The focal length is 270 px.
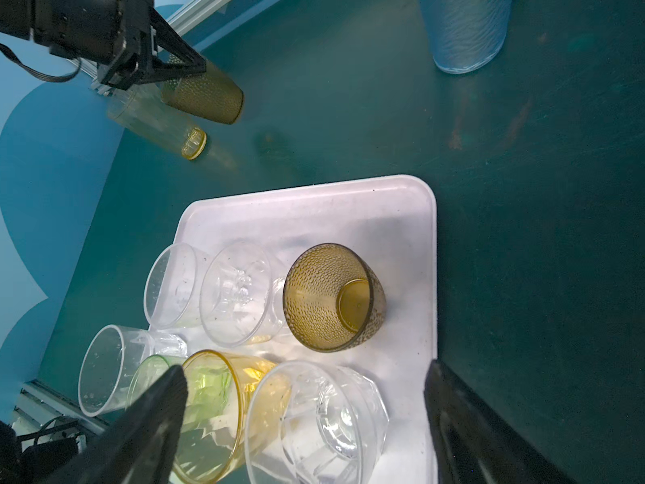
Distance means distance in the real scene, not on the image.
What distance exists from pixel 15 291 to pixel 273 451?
0.704 meters

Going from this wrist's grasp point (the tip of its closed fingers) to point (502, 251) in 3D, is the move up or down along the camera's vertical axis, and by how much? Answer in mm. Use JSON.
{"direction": "up", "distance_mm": 37}

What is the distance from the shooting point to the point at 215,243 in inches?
15.44

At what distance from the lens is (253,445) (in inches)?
7.44

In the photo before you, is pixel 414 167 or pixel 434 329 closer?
pixel 434 329

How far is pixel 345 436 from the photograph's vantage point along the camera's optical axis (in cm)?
24.4

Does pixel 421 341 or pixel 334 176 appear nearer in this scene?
pixel 421 341

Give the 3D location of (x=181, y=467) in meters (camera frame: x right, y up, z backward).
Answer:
(-0.109, -0.161, -0.210)

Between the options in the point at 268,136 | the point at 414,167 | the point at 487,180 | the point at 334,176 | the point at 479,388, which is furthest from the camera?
the point at 268,136

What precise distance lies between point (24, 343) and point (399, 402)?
77.5 centimetres

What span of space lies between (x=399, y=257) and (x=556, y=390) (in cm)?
13.2

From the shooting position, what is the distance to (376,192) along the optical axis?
0.296 meters

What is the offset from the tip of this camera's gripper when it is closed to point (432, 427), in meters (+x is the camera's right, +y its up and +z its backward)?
(0.045, -0.014, -0.001)

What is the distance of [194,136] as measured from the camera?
46.6cm

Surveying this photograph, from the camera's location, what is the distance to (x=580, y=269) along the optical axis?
0.211m

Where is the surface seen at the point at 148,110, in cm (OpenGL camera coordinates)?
(-27.3, 19.2, -38.8)

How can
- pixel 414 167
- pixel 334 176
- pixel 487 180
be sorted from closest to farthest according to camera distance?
1. pixel 487 180
2. pixel 414 167
3. pixel 334 176

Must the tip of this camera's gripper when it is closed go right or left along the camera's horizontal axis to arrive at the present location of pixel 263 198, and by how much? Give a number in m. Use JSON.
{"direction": "left", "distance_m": 0.074}

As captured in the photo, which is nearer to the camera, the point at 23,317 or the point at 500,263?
the point at 500,263

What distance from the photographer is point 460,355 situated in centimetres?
22.9

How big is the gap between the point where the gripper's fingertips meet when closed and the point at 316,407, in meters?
0.183

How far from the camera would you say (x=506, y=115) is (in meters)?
0.259

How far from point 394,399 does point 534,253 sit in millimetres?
153

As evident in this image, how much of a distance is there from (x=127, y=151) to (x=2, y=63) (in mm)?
280

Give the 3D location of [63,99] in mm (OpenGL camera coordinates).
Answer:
(-650, 334, -603)

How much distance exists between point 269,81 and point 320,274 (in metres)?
0.355

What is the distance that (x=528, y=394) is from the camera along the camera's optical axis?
20.7 cm
